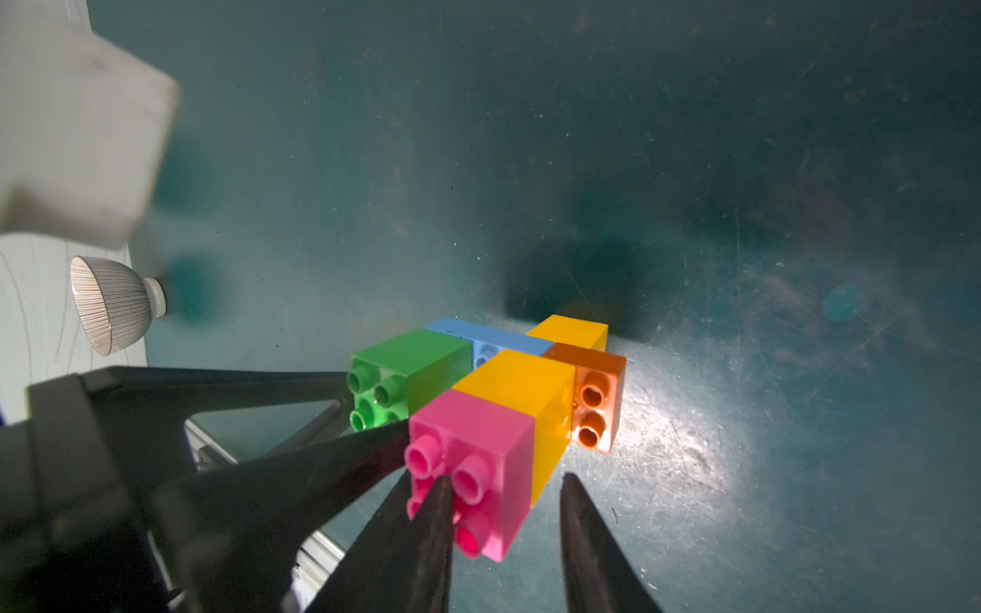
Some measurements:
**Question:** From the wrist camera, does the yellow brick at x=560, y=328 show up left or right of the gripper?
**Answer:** Pretty sure it's right.

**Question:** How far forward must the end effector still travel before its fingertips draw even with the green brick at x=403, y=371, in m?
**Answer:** 0.039 meters from the fingertips.

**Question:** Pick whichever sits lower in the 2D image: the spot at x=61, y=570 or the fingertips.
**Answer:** The spot at x=61, y=570 is lower in the 2D image.

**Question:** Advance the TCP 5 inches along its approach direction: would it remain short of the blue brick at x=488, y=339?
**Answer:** No.

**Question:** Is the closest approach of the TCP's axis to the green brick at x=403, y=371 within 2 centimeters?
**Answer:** No.

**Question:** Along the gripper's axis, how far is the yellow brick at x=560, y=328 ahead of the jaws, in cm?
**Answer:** About 8.0 centimeters.

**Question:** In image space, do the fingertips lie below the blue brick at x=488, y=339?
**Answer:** Yes.

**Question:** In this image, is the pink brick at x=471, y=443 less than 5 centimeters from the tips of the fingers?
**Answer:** Yes.

